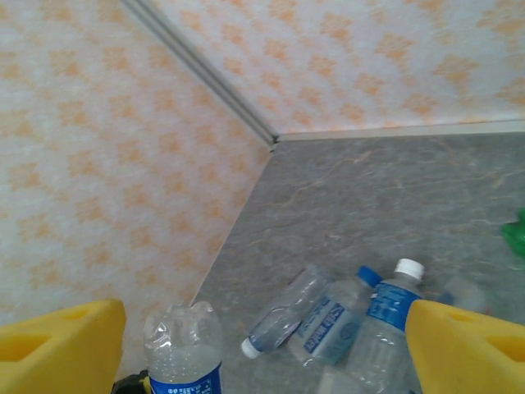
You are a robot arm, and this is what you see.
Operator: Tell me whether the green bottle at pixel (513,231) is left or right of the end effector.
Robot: right
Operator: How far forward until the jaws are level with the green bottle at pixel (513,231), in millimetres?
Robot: 233 mm
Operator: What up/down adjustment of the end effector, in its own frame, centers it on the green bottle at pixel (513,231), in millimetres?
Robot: 121 mm down
